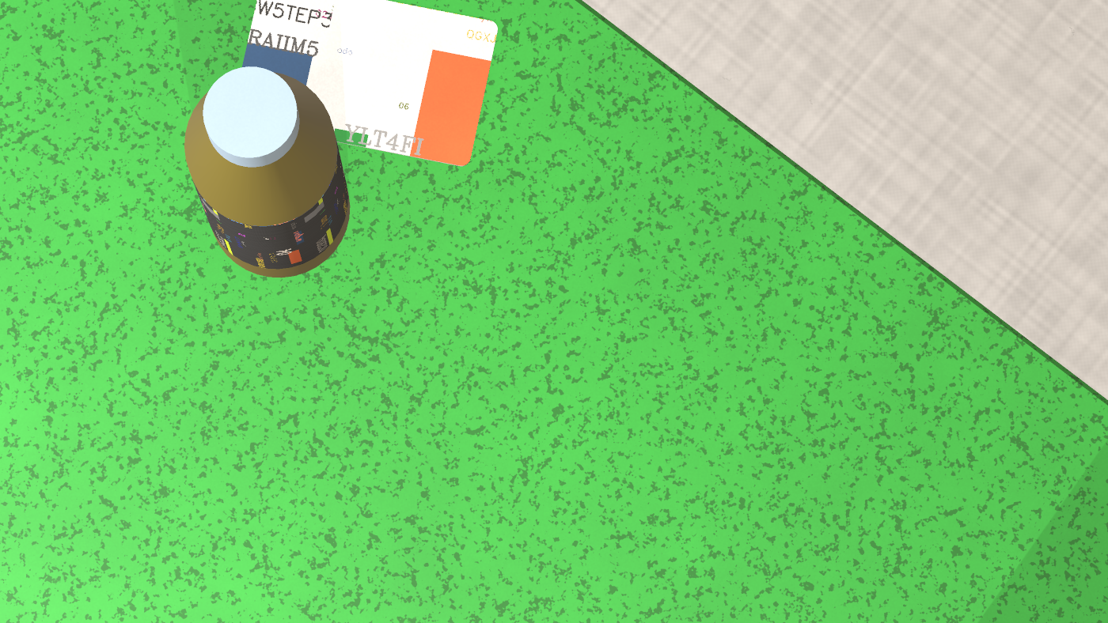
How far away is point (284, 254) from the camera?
141.0 cm

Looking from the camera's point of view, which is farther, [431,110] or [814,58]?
[814,58]

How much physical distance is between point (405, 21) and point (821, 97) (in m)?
0.705

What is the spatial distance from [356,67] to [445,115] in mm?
36

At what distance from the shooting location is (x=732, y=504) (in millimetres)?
1431

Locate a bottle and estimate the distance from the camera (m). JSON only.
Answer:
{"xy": [268, 172], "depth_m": 1.333}

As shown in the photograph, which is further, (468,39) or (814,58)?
(814,58)

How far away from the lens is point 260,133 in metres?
1.314

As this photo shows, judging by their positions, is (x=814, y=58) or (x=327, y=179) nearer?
(x=327, y=179)

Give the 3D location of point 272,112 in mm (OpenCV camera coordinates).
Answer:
(-90, -63, 1316)

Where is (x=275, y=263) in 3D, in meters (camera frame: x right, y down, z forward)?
(-0.096, -0.016, 1.423)

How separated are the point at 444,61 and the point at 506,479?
15.1cm

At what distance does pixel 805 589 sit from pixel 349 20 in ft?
0.847

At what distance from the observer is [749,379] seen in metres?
1.439

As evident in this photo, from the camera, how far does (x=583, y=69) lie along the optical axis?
1462 mm

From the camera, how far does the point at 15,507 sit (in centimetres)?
143.1

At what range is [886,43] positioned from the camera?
2.149 metres

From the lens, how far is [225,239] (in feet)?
4.637
